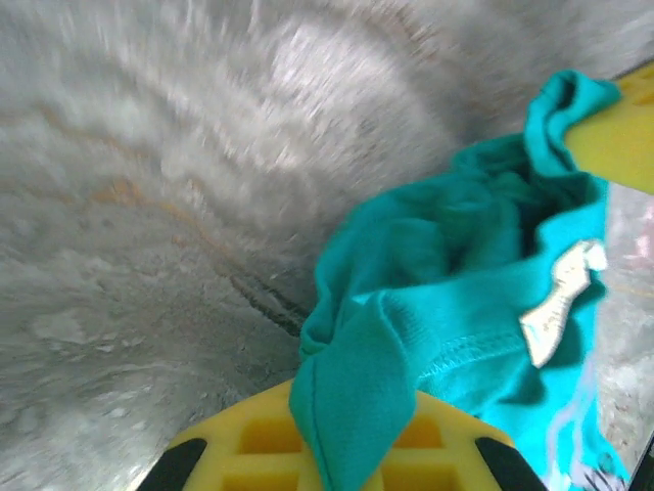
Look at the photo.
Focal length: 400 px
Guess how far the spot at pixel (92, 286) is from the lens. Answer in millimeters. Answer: 95 millimeters.
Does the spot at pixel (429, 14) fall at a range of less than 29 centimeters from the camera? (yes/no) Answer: Yes.
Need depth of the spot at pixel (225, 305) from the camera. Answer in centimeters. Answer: 11.5 centimeters.
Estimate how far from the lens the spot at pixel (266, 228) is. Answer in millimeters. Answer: 122 millimeters.
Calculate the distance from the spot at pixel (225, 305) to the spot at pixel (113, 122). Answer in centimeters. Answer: 5.5 centimeters.
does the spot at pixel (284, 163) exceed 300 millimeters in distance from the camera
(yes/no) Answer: No.
